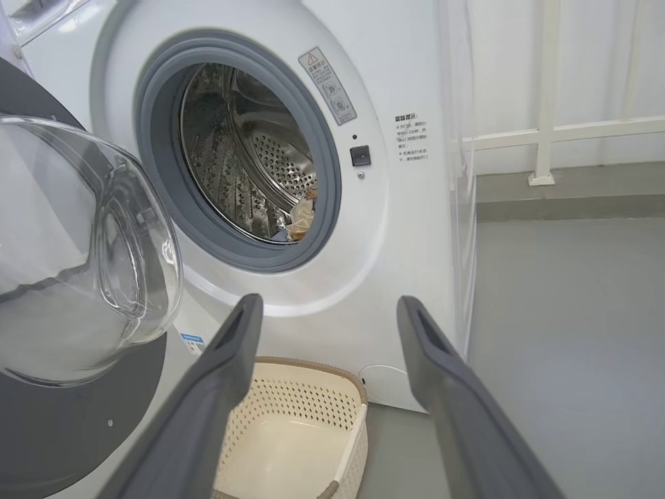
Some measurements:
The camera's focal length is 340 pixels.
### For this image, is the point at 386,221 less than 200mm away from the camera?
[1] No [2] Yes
1

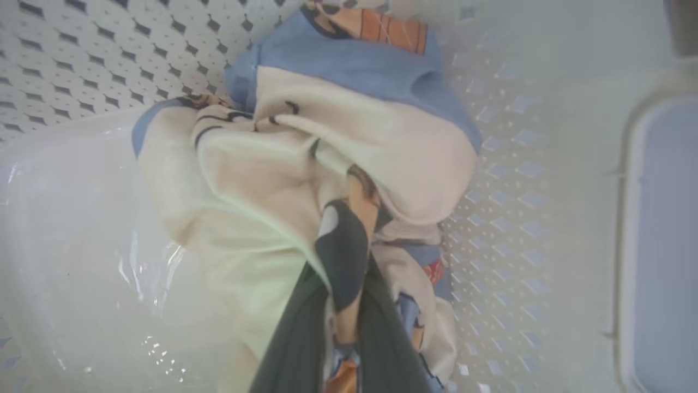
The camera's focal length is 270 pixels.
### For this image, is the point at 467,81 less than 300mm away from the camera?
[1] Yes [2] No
1

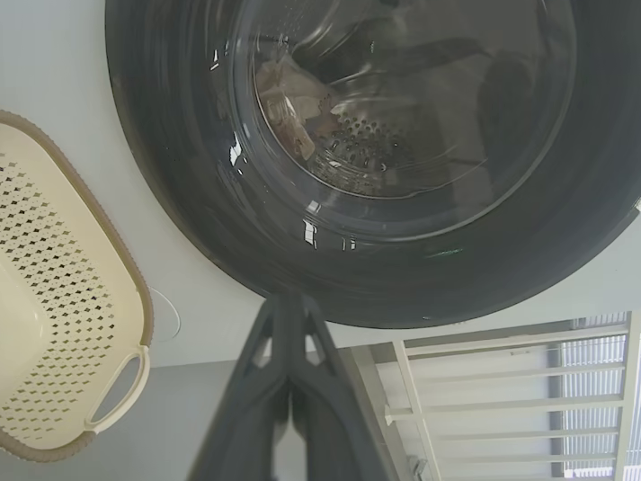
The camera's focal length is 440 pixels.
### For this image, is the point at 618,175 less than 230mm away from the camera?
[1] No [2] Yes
1

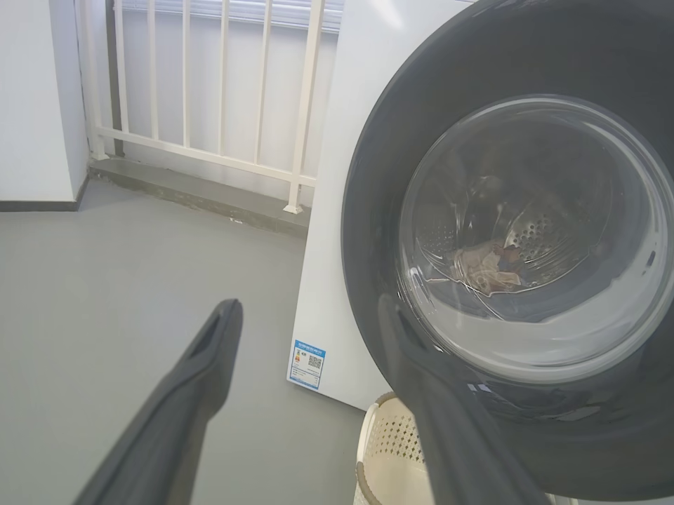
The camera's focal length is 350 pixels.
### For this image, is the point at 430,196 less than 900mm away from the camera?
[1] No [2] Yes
2

